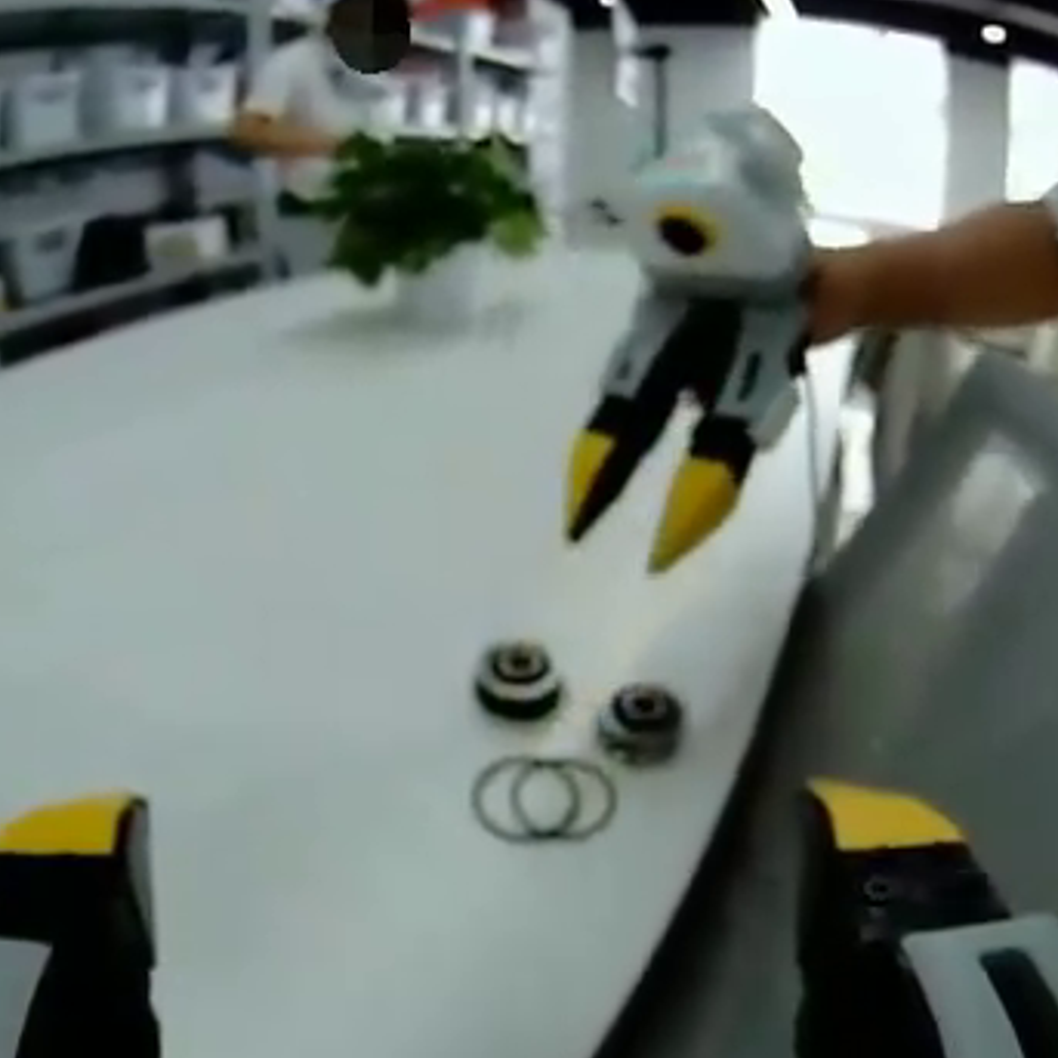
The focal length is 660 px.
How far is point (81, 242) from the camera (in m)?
1.973
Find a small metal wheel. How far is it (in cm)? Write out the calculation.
Pixel: (516, 680)
Endpoints: (476, 696), (552, 670)
Size in pixels = sqrt((552 - 476)^2 + (696 - 670)^2) = 80 px
Actual size ≈ 3.7 cm
Depth = focal length * actual size / size in pixels = 660 * 3.7 / 80 = 30.5 cm
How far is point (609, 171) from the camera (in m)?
4.508
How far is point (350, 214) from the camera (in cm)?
89.0
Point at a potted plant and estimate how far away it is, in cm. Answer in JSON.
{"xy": [414, 208], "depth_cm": 85.2}
